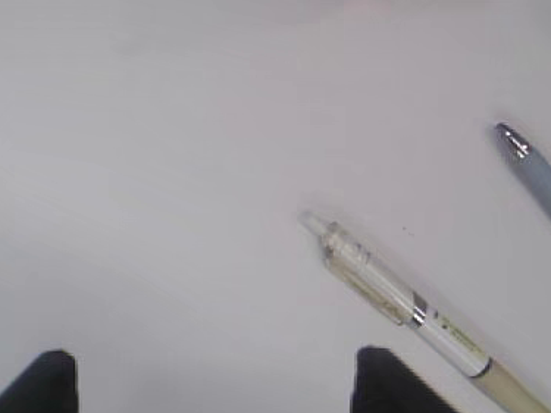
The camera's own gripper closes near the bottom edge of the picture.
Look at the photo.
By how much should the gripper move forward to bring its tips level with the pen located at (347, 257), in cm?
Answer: 15.8 centimeters
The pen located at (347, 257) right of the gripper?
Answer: Yes
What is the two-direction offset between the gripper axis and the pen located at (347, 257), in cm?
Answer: Right by 5.3 centimeters, down by 4.7 centimeters
